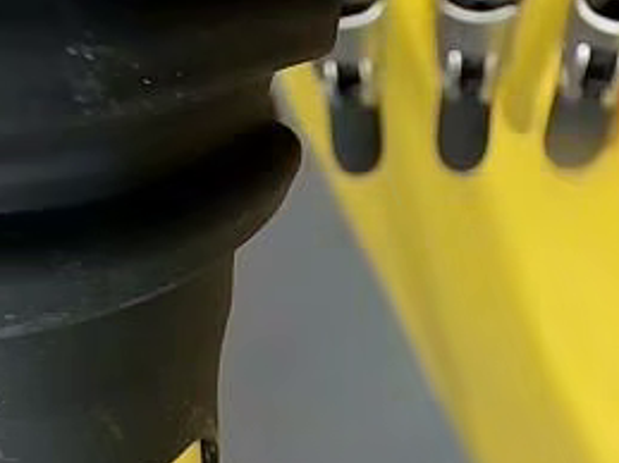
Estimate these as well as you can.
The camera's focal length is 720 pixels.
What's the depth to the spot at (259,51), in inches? ~2 inches
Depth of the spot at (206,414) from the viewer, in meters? ~0.08 meters
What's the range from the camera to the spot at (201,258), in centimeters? ~6 centimeters
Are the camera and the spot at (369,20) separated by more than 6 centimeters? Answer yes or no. yes
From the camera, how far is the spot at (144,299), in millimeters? ~63 millimeters
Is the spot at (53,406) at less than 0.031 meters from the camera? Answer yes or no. no
